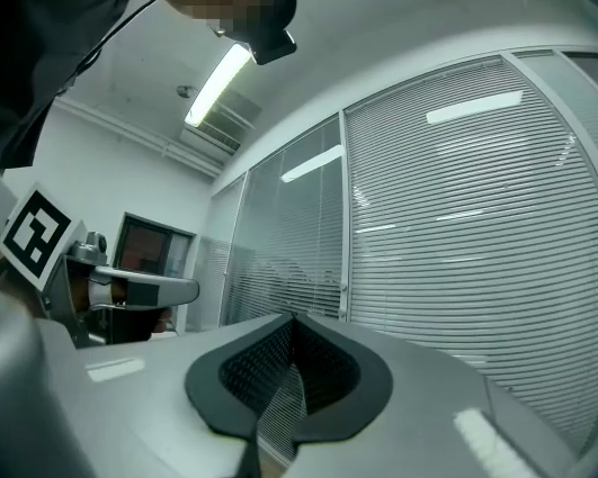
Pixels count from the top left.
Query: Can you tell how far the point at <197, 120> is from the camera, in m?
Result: 1.407 m
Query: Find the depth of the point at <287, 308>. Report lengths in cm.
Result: 83.8 cm
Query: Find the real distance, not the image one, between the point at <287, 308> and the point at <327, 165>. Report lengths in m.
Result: 0.809 m
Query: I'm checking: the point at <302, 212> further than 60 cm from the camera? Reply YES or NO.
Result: YES
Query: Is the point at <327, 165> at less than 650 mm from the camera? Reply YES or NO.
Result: NO
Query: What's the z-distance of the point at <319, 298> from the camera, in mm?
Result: 732 mm
